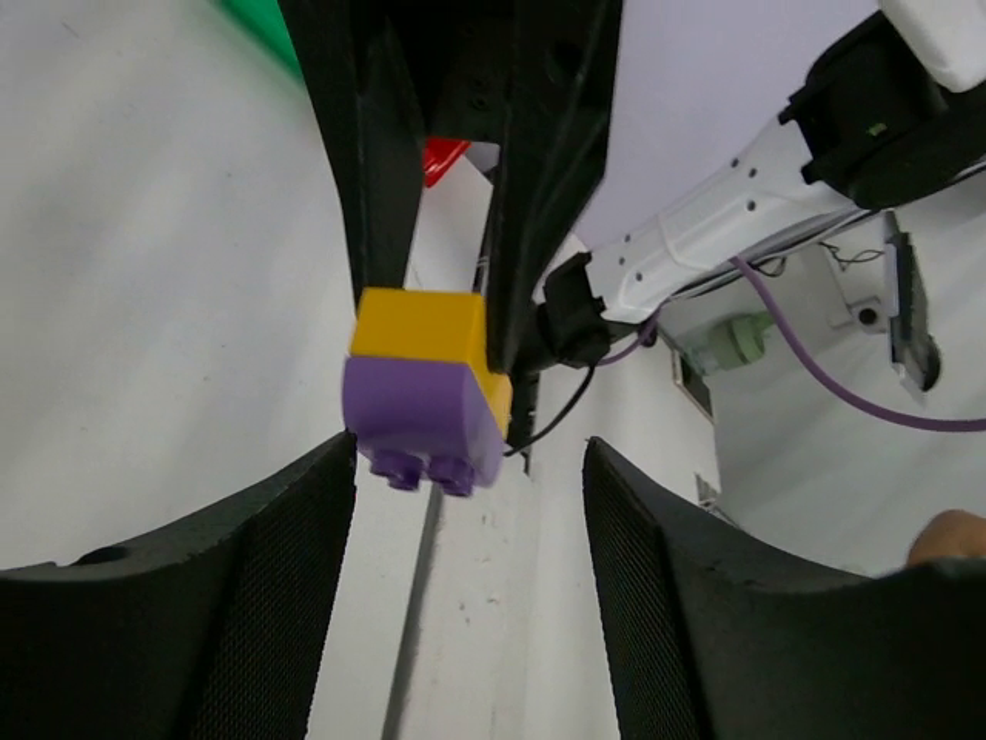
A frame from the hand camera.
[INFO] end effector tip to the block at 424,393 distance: 2 centimeters
